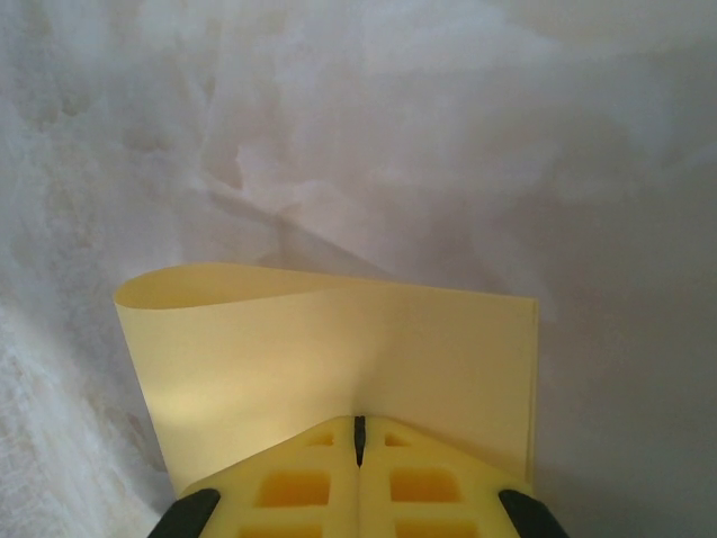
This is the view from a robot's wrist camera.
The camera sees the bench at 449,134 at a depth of 6.9 cm.
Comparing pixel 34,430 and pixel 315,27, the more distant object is pixel 34,430.
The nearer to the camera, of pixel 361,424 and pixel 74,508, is pixel 361,424.
